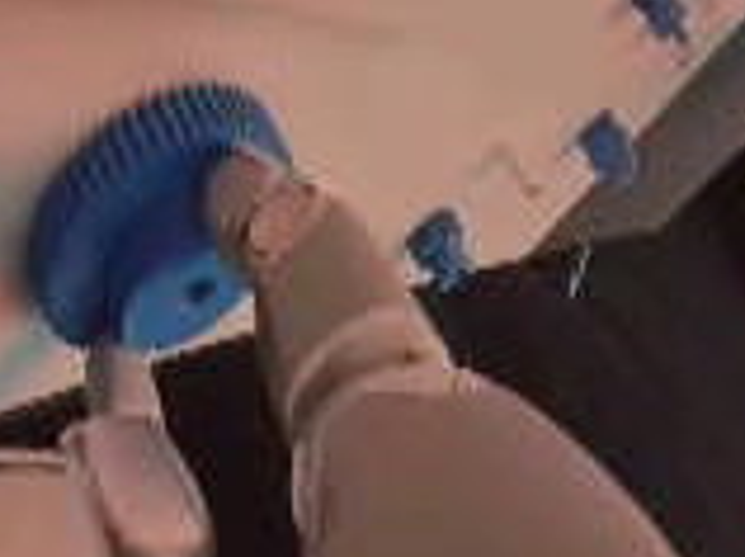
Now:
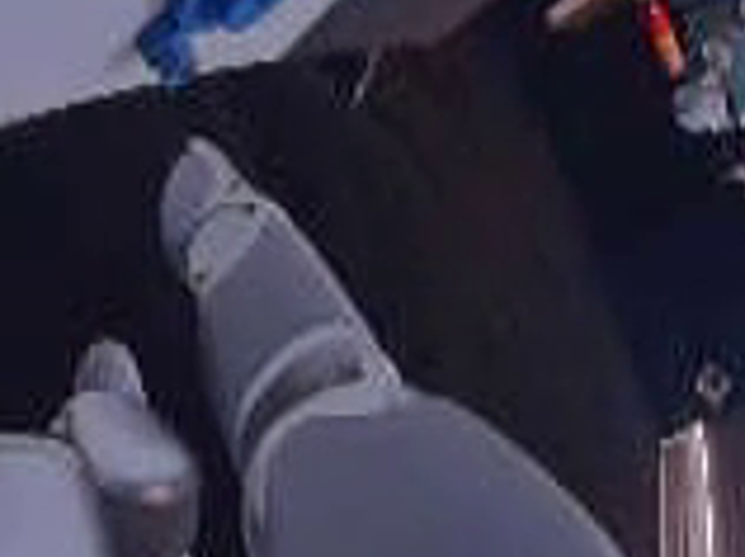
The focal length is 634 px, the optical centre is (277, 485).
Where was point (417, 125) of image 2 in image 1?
[636, 315]
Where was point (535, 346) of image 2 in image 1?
out of view
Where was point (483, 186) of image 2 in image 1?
[704, 374]
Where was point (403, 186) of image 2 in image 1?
[627, 380]
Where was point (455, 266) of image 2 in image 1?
[681, 462]
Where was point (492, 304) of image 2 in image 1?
[720, 500]
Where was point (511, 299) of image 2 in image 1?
[738, 493]
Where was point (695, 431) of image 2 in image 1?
out of view
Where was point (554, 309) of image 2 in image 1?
out of view
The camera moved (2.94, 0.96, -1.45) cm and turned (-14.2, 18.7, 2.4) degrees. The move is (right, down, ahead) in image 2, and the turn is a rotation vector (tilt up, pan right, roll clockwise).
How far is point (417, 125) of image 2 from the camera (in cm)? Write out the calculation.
Same point in image 1: (636, 315)
Lens distortion: too large to triangulate
Depth: about 133.9 cm
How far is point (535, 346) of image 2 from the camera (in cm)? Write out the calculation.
Same point in image 1: out of view, so can't triangulate
Depth: about 154.9 cm
